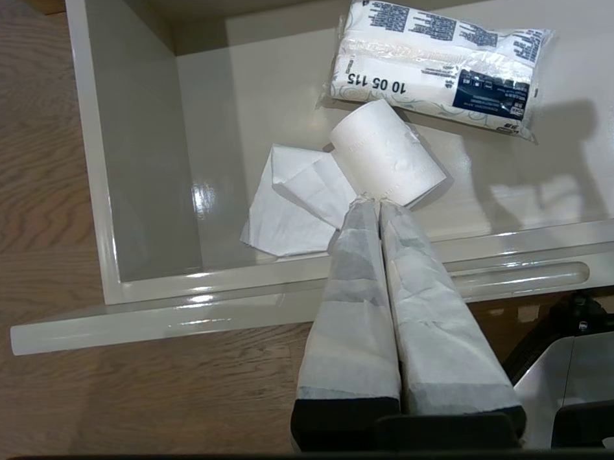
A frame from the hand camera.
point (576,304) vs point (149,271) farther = point (576,304)
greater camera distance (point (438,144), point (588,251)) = point (438,144)
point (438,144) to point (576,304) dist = 34.9 cm
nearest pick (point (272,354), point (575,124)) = point (575,124)
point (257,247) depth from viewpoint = 44.3 cm
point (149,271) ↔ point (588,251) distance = 32.1 cm
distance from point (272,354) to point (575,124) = 67.4 cm
